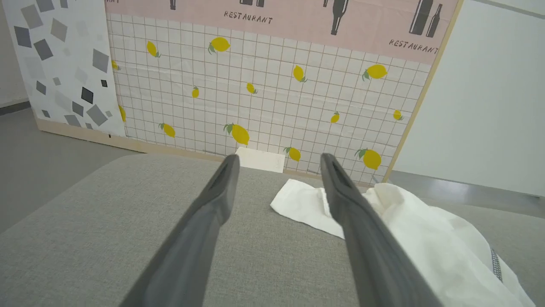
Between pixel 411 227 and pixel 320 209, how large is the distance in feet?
0.419

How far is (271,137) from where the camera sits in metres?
0.923

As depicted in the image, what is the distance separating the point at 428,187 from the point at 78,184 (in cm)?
136.6

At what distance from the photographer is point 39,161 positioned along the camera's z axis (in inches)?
35.02

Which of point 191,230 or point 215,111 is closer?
point 191,230

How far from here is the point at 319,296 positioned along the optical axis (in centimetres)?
21.4

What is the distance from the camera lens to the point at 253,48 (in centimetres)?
77.6

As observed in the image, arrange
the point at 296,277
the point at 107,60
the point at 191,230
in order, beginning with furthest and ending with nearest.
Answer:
the point at 107,60
the point at 296,277
the point at 191,230

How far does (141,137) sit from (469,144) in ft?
5.360

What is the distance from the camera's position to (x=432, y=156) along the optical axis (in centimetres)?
106.6

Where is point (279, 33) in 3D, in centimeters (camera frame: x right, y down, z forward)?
(3.0, -40.2, 74.5)

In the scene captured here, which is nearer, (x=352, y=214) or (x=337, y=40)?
(x=352, y=214)

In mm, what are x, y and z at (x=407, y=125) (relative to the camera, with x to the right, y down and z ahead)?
(543, -79, 825)

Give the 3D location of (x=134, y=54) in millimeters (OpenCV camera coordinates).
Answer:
(-561, -370, 836)

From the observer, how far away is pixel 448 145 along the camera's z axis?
3.384 ft

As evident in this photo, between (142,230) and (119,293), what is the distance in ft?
0.257

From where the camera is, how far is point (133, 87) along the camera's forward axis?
89.9 centimetres

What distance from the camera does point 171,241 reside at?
0.062 m

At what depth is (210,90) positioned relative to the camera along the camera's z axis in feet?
2.834

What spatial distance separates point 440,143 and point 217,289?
1239mm

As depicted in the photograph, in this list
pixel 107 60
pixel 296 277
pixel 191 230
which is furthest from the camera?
pixel 107 60

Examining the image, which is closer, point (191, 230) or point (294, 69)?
point (191, 230)

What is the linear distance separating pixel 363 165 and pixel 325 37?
553 millimetres
